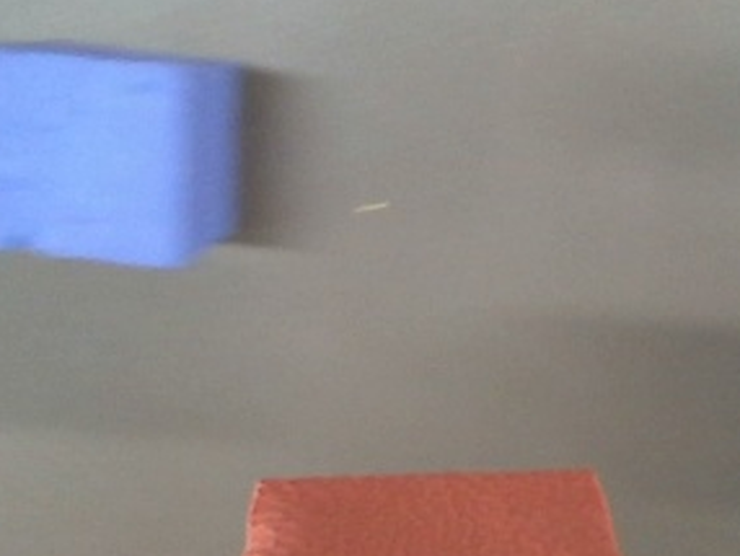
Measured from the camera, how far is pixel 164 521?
0.382m

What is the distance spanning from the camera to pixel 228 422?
14.52 inches

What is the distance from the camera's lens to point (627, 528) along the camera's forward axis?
36.0 centimetres

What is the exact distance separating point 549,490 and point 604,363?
0.197 meters

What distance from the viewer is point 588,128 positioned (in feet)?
1.068

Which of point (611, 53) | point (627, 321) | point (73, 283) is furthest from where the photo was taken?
point (73, 283)

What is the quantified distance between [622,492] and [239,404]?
14.2cm

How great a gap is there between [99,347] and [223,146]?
93 mm

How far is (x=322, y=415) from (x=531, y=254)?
9.5 cm

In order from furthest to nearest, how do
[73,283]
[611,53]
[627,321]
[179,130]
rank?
[73,283], [627,321], [611,53], [179,130]

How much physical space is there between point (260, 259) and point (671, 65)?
153mm

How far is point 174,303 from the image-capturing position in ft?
1.181

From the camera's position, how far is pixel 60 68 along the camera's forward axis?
28.3 centimetres

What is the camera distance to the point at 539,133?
0.328 meters

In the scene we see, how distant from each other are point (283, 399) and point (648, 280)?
135mm

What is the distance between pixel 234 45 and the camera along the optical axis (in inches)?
13.14

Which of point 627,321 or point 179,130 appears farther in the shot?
point 627,321

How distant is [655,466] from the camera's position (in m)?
0.352

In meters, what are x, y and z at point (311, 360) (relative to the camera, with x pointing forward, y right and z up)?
(0.359, -0.020, -0.029)

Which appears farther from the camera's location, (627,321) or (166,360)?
(166,360)

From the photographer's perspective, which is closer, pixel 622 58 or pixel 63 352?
pixel 622 58

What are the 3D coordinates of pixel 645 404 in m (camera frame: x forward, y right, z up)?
(0.347, 0.098, -0.045)

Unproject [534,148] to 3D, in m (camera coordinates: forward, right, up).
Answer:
(0.330, 0.055, 0.043)
